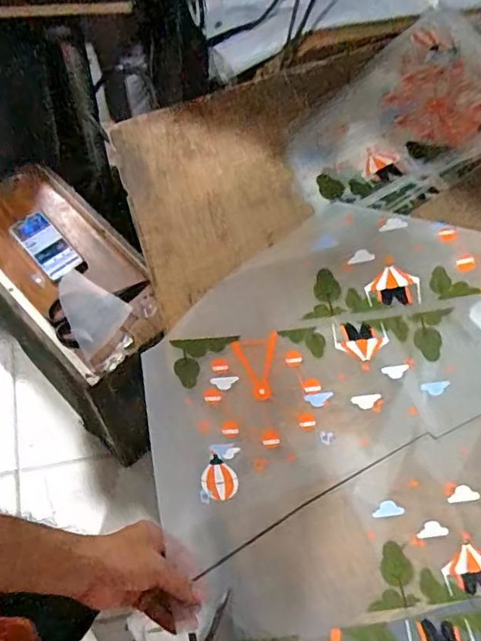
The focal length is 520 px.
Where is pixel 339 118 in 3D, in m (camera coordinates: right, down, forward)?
(0.145, -0.301, 0.854)

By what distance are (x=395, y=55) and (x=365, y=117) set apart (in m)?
0.142

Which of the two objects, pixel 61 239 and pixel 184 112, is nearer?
pixel 184 112

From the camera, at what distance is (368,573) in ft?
1.807

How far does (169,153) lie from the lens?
0.814 metres

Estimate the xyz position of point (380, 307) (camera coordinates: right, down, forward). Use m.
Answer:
(0.179, -0.012, 0.706)

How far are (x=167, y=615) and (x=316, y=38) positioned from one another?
892mm

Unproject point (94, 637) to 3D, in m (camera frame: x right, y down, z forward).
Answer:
(-0.339, 0.741, 1.095)

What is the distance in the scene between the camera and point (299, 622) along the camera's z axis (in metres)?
0.505

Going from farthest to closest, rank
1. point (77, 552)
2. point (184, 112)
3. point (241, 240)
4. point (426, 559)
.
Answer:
1. point (184, 112)
2. point (241, 240)
3. point (426, 559)
4. point (77, 552)

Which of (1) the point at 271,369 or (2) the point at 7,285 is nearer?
(1) the point at 271,369

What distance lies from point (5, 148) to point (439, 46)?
0.953 metres

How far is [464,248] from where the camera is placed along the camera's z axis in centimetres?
71.5

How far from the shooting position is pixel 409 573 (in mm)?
555

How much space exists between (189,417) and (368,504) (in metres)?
0.227

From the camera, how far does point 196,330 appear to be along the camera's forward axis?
66.9 centimetres

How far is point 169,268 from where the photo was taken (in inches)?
28.62

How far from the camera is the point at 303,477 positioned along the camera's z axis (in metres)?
0.592

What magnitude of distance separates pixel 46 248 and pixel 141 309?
0.219 m

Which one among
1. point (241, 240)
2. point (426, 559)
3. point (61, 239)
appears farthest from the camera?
point (61, 239)

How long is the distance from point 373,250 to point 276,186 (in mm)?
175

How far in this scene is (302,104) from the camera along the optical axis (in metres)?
0.867

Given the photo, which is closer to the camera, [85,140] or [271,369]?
[271,369]
